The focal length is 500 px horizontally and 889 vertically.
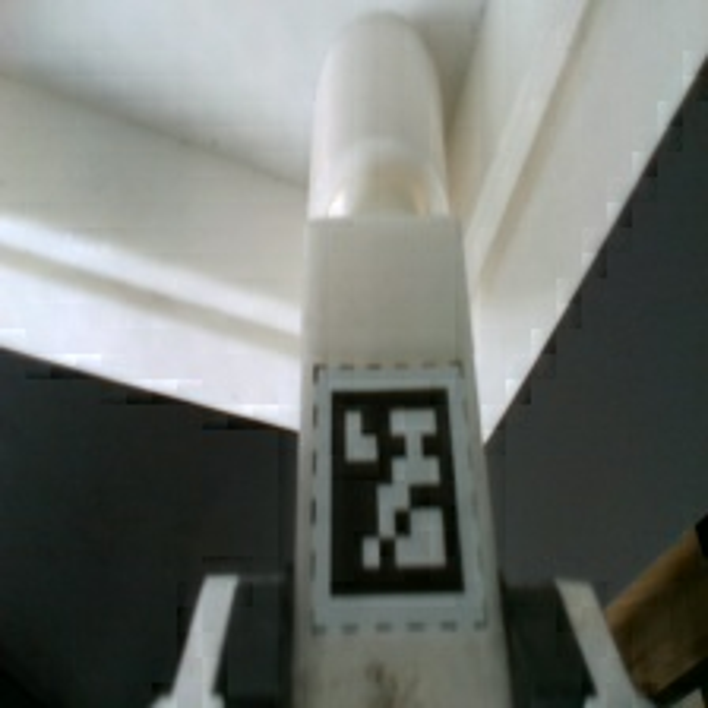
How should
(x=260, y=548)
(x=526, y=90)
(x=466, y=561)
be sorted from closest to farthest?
(x=466, y=561) < (x=526, y=90) < (x=260, y=548)

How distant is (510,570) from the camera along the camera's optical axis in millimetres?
257

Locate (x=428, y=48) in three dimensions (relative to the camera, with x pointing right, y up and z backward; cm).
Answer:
(1.7, 4.1, -12.2)

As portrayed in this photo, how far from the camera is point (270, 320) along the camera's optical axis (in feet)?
0.415

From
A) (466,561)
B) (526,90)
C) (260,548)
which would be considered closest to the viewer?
(466,561)

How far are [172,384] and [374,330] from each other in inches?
3.05

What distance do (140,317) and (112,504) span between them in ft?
0.404

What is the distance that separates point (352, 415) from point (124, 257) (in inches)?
2.79

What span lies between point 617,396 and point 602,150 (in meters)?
0.104

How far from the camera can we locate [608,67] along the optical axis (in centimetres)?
9.4

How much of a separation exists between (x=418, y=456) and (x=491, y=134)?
54 mm

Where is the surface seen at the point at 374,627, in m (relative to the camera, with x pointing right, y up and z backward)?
(0.002, -0.021, -0.067)

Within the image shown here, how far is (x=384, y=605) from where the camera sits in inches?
2.67

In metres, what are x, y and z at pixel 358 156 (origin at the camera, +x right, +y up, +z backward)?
(0.000, 0.023, -0.104)

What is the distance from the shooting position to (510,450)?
8.13 inches

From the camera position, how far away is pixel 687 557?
1.716m

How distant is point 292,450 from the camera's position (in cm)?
20.5

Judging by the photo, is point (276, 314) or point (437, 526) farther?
point (276, 314)

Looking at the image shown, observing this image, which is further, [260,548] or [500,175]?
[260,548]

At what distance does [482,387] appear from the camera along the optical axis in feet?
0.455

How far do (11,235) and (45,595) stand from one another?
0.204m

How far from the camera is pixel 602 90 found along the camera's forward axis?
96 mm

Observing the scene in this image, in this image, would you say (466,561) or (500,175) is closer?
(466,561)
